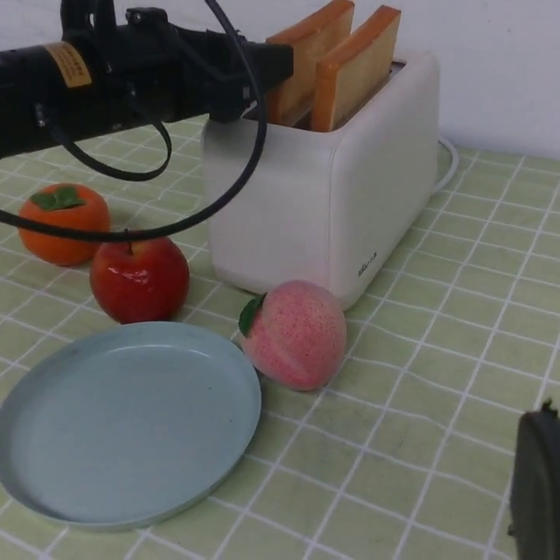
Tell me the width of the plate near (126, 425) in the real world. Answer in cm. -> 18.4 centimetres
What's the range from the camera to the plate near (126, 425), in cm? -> 50.7 centimetres
